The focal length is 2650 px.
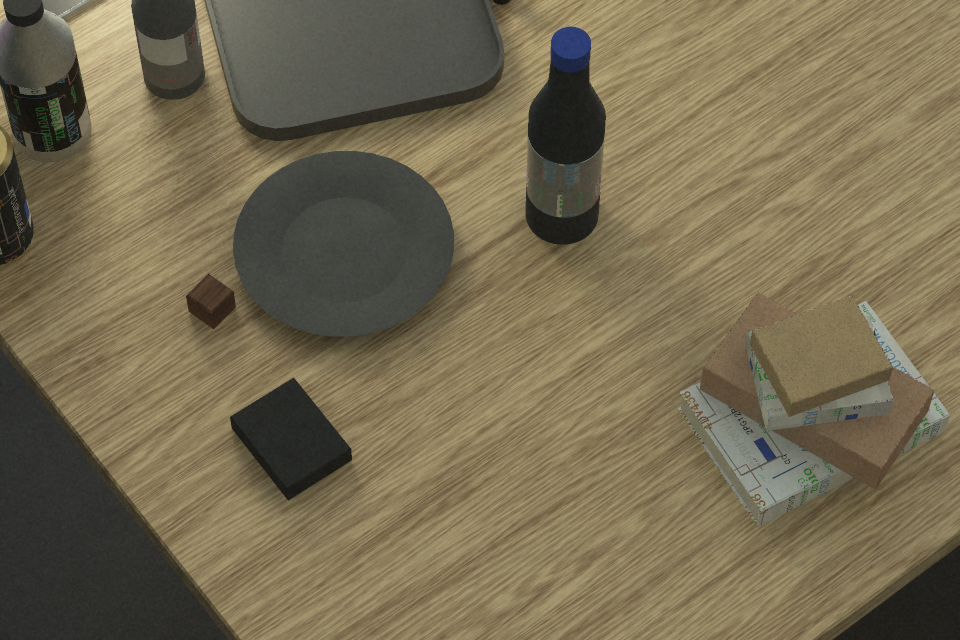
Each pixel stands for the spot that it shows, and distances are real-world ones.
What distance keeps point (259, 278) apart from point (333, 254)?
0.065 metres

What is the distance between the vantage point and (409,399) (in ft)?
6.823

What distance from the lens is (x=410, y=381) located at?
2088mm

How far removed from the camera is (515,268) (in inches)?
84.36

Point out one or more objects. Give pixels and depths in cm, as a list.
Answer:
- plate (343, 243): 215.0 cm
- bottle (42, 83): 210.4 cm

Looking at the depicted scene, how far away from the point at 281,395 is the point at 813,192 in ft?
1.560

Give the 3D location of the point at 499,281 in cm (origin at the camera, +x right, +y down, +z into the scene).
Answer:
(1.6, -3.1, 213.6)

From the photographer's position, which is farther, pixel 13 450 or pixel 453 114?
pixel 13 450

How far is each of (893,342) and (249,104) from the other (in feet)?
1.881

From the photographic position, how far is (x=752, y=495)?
200.7 cm

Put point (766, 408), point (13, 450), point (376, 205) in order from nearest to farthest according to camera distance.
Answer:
point (766, 408), point (376, 205), point (13, 450)

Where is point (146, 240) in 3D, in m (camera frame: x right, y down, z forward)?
(-0.271, -0.065, 2.156)

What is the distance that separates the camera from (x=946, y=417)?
6.705 feet

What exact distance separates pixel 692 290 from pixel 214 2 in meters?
0.493

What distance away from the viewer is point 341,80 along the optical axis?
2236 millimetres

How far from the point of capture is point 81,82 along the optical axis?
2.155m

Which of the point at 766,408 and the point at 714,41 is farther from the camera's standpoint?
the point at 714,41

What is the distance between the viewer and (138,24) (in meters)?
2.154
